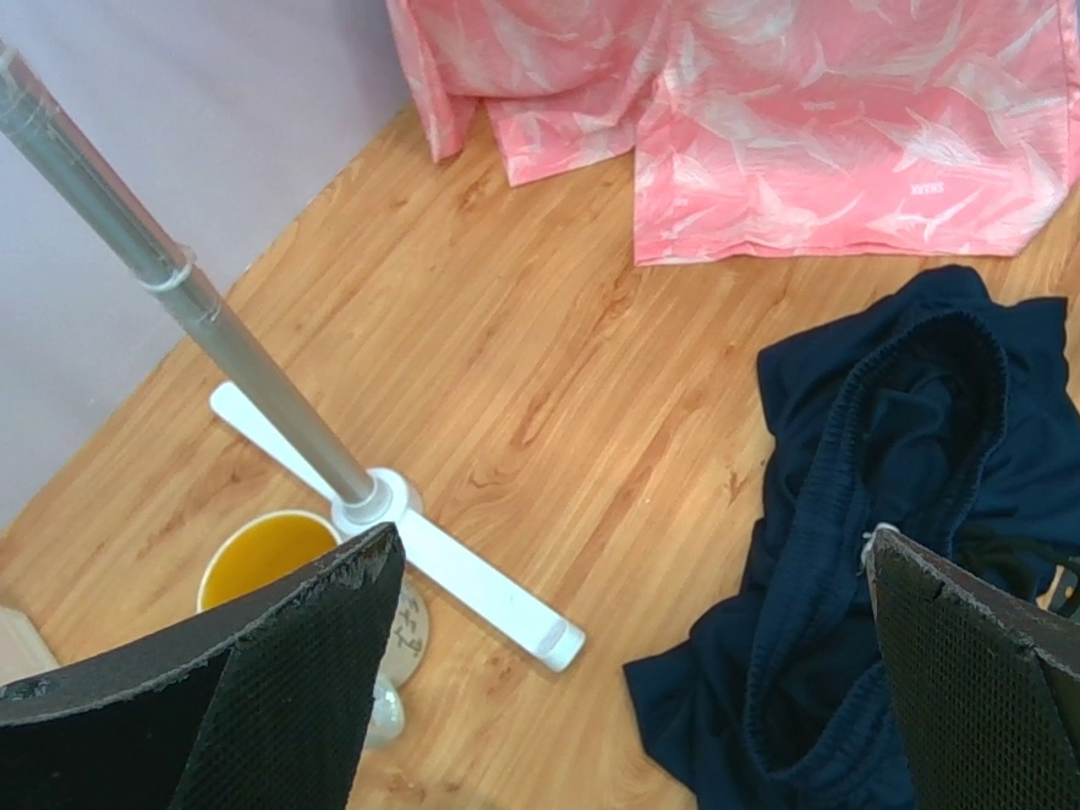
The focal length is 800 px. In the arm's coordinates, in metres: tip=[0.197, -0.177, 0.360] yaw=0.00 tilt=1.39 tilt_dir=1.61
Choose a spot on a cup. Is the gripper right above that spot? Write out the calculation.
Cup: pixel (286, 536)
Spot straight below the gripper: (749, 777)
Offset right in the image ≈ -0.251 m
Offset up in the image ≈ 0.121 m
Image right, in the arm's axes = (cos(yaw), sin(yaw)) = (cos(0.00), sin(0.00)) = (1.000, 0.000)
Image up, in the arm's axes = (-sin(yaw), cos(yaw)) = (0.000, 1.000)
Move = offset right × image right + offset up × image up = -0.251 × (1.000, 0.000) + 0.121 × (0.000, 1.000) = (-0.251, 0.121) m
New position = tip + move = (0.197, -0.177) + (-0.251, 0.121) = (-0.054, -0.056) m
Distance to move = √((-0.251)² + 0.121²) = 0.279 m
Lined up (within 0.02 m)? 0.279 ≥ 0.02, so no
